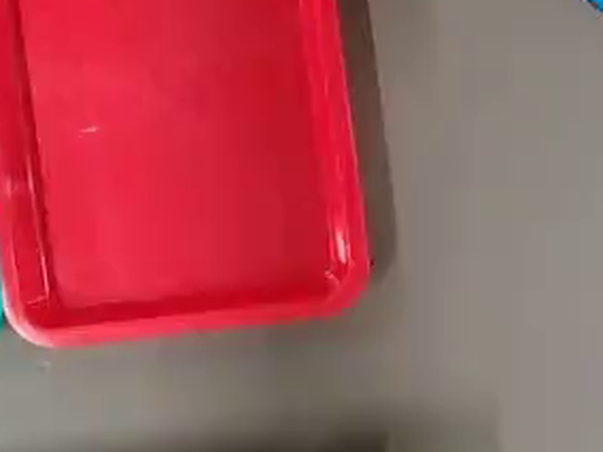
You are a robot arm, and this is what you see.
Determine the distance from the point at (200, 327) to the point at (357, 310). Use cm.
11.5 cm

Determine the distance from the point at (156, 158) to the point at (493, 219). Use cm.
24.9 cm

Determine the distance from the point at (323, 39) to the point at (349, 172). Use cm.
9.4 cm

Give the depth of the point at (156, 158) relative to the camera. Use cm.
60.1 cm

How far from the camera would you say the point at (349, 172) is, in cm?
56.8 cm

what is distance of the point at (22, 338) to the camera
Use cm.
61.7 cm

Depth to the point at (323, 39), please. Use cm.
56.4 cm

The point at (357, 310) — depth, in cm?
60.3 cm

